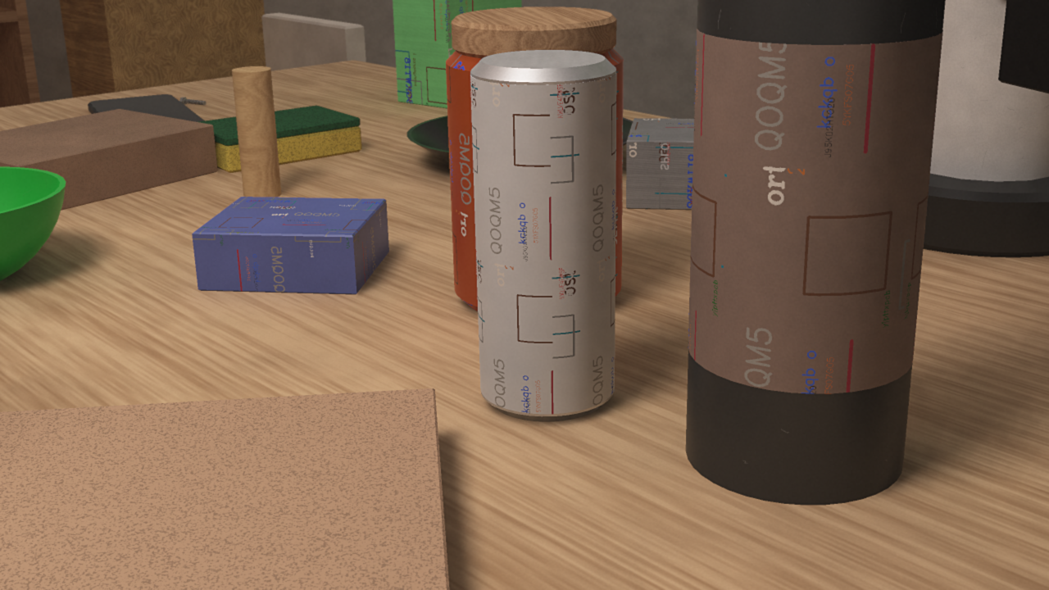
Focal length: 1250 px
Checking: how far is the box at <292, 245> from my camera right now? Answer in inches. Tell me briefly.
The distance between the lens and the box at <292, 245> is 24.2in.

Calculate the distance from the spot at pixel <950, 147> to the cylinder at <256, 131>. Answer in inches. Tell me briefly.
Going straight from the spot at pixel <950, 147> to the cylinder at <256, 131> covers 16.3in.

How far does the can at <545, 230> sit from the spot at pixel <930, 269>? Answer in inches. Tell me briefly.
The distance separating the spot at pixel <930, 269> and the can at <545, 230> is roughly 11.0in.

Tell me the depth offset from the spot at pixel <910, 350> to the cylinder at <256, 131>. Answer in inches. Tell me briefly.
Depth-wise, the cylinder at <256, 131> exceeds the spot at pixel <910, 350> by 14.6in.

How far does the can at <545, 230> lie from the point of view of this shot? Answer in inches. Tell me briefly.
The range from the camera to the can at <545, 230> is 17.6in.

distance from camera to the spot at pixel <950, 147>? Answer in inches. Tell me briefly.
The depth of the spot at pixel <950, 147> is 26.6in.

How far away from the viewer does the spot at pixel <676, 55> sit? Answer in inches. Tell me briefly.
The spot at pixel <676, 55> lies at roughly 124.7in from the camera.

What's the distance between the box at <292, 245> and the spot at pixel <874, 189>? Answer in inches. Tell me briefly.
The box at <292, 245> and the spot at pixel <874, 189> are 12.7in apart.

